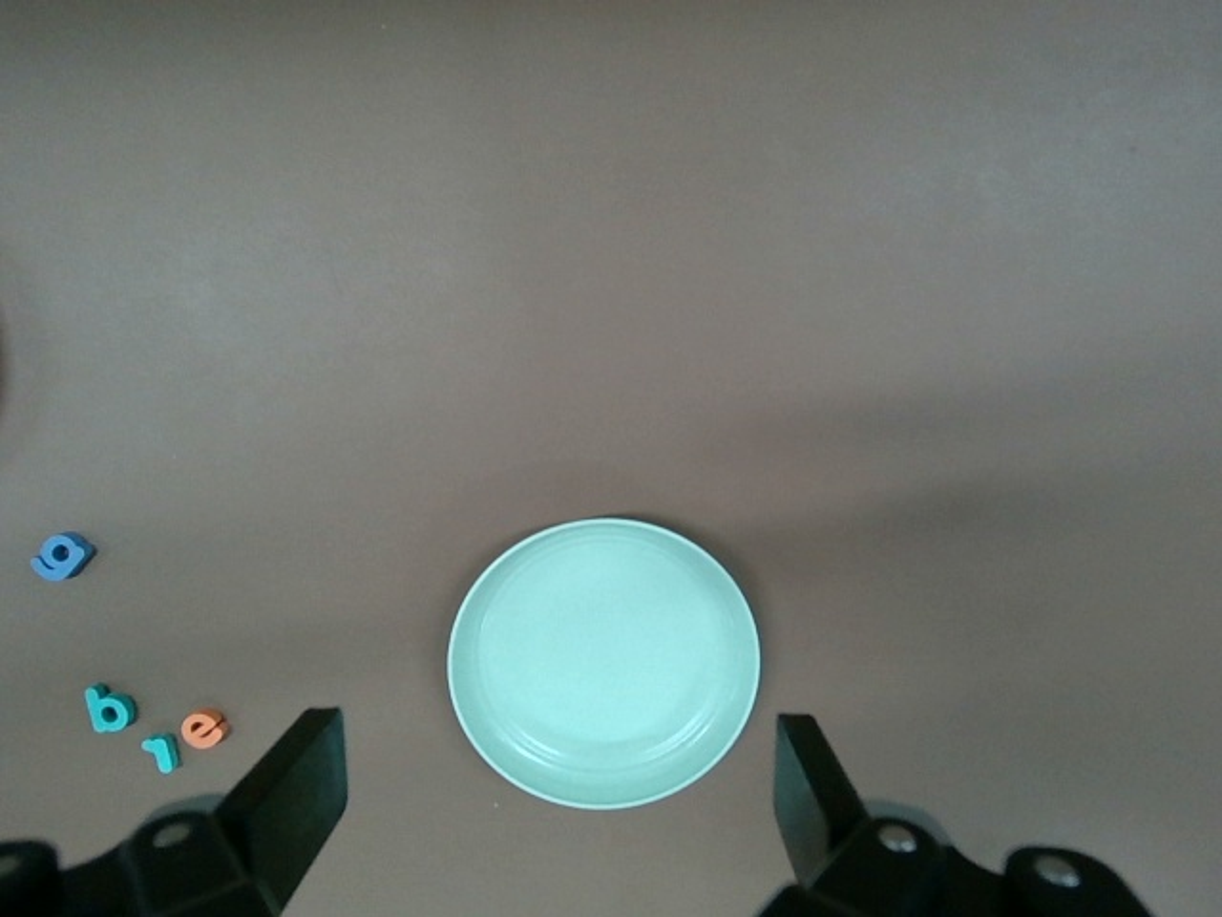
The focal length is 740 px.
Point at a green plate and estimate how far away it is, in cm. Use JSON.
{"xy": [604, 644], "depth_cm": 48.8}
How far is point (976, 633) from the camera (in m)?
0.49
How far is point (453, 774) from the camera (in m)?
0.51
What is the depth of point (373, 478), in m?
0.47
